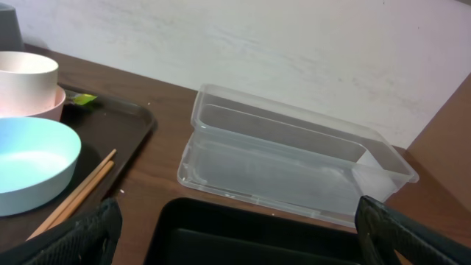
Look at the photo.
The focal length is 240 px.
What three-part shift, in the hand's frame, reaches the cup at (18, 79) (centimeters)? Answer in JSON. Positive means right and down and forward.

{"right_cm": -24.9, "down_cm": -1.2, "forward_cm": 19.9}

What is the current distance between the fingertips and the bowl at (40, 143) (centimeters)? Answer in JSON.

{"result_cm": 30.8}

